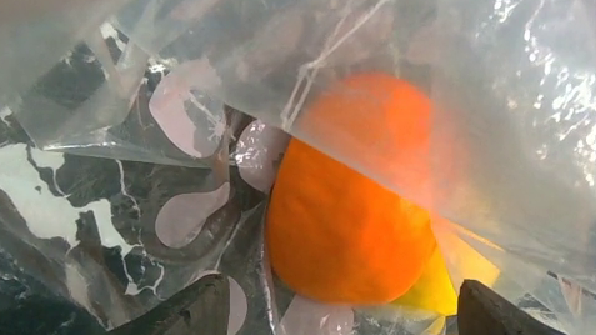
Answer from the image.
1. gap between jaw tips and the orange at <349, 236>? (in cm)
2.6
